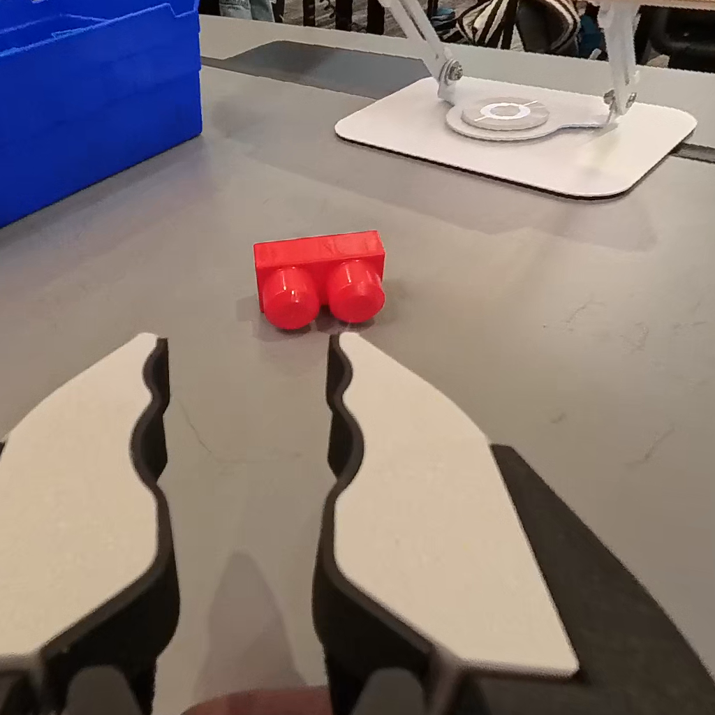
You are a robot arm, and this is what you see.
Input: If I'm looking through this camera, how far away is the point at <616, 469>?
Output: The camera is 22.9 cm from the point at <616, 469>.
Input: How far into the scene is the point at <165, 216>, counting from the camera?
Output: The point at <165, 216> sits about 37.5 cm away.
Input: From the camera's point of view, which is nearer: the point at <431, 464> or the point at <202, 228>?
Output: The point at <431, 464> is nearer.
